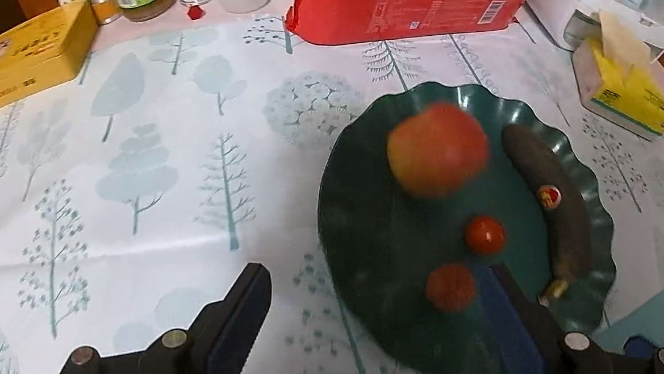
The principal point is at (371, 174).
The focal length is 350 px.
Q1. Report x, y, z in millimeters for the apple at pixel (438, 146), relative to the camera, with axes x right, y down, z forward.
A1. (41, -20, 211)

Q2. In the camera's frame, with x right, y down, z forward, what is the (x, y, z) position of the yellow tissue pack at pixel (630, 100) in millimeters?
A2. (308, -94, 324)

